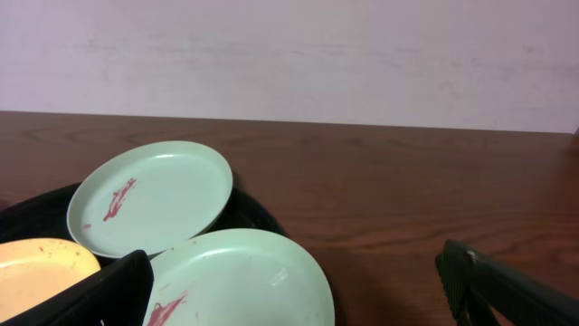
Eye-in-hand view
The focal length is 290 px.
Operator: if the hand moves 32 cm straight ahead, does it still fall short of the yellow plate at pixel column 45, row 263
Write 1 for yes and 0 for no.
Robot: 0
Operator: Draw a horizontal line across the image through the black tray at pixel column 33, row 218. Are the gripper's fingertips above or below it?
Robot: In the image, the gripper's fingertips are below the black tray at pixel column 33, row 218.
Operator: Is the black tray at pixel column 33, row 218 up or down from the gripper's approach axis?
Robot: Shift down.
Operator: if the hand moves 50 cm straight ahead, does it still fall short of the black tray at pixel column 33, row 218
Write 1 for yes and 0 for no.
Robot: 0
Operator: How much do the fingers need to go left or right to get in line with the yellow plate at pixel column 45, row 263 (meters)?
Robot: Approximately 0.24 m to the left.
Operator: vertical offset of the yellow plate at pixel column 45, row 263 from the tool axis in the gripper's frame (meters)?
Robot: Move the gripper 0.14 m down.
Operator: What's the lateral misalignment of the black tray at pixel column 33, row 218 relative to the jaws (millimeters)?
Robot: 297 mm to the left.
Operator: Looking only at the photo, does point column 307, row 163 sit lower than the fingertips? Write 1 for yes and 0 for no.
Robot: 0.
